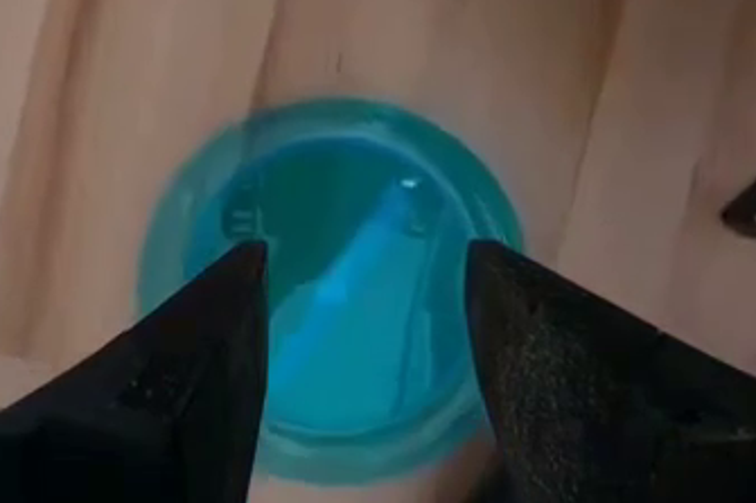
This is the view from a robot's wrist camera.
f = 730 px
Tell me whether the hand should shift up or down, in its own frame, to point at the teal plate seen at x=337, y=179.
To aim directly at the teal plate seen at x=337, y=179, the end effector must shift, in its own frame, down.
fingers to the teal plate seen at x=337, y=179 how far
The gap from the gripper tips to the teal plate seen at x=337, y=179 is around 19.8 centimeters.
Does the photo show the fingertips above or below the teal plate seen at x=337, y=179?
The fingertips appear below the teal plate seen at x=337, y=179 in the photo.
